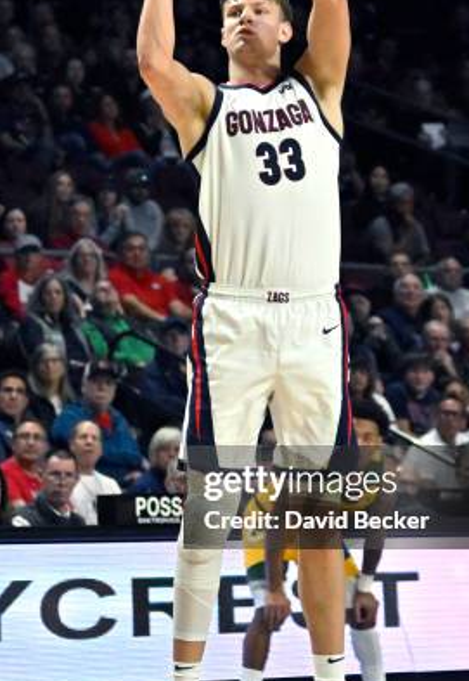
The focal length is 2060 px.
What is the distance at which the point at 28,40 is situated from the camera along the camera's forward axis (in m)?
17.7

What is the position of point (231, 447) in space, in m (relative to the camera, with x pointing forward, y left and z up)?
(7.11, 0.01, -0.37)

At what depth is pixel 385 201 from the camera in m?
18.4

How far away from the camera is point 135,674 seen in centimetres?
1073

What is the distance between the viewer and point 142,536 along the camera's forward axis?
10.9 metres

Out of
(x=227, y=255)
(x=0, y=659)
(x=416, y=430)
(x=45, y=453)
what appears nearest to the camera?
(x=227, y=255)

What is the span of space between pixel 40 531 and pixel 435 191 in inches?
390

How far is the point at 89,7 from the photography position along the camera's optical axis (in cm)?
1875

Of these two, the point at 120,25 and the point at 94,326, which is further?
the point at 120,25

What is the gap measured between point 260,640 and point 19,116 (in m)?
7.07

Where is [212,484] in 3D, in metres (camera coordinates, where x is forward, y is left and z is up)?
(7.02, 0.08, -0.49)

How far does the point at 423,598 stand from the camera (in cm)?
1138

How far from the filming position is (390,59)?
2076cm

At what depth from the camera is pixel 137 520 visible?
10976 mm

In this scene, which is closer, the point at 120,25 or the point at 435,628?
the point at 435,628

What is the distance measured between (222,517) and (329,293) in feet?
2.88

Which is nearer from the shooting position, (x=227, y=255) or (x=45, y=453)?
(x=227, y=255)

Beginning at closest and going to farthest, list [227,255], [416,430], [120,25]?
[227,255]
[416,430]
[120,25]

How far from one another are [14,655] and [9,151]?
659cm

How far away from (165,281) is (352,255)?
2.91 m

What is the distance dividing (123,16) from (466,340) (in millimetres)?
4602

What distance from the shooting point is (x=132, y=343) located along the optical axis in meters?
14.6

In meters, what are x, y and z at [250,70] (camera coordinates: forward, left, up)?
(7.34, -0.06, 0.97)
